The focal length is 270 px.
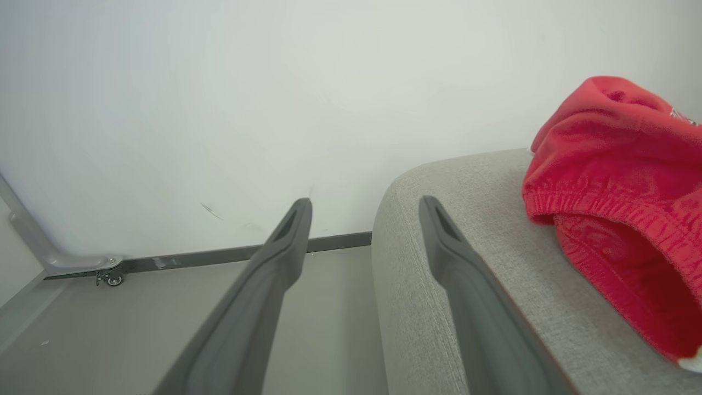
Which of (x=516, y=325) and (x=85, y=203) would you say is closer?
(x=516, y=325)

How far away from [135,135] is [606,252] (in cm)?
82.1

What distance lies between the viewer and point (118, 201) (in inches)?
27.29

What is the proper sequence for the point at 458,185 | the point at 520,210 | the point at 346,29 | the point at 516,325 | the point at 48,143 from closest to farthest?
1. the point at 516,325
2. the point at 520,210
3. the point at 458,185
4. the point at 346,29
5. the point at 48,143

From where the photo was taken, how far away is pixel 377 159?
66.7 centimetres

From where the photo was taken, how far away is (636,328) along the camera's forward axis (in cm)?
15.3

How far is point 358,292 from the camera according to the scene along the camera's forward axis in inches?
27.10

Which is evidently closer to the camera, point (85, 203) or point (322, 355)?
point (322, 355)

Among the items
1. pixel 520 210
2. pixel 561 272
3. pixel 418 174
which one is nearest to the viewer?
pixel 561 272

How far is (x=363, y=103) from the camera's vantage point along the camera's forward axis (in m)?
0.591

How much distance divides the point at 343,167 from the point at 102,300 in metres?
0.767

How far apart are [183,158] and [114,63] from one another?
0.221 m

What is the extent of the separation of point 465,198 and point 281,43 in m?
0.468

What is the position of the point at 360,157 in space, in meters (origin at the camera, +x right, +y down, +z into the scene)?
(0.023, -0.150, 0.664)

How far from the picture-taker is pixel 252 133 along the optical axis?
2.032ft

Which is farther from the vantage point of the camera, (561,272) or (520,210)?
(520,210)

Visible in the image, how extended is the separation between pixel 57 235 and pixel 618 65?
1466 millimetres

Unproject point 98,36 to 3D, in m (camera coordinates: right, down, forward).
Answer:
(-0.494, -0.357, 0.500)

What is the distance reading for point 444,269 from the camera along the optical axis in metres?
0.089

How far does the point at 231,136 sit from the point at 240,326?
64.8 cm

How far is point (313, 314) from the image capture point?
650mm

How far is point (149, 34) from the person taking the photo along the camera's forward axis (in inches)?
19.85

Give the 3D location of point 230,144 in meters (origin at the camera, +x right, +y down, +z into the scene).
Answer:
(-0.281, -0.175, 0.630)
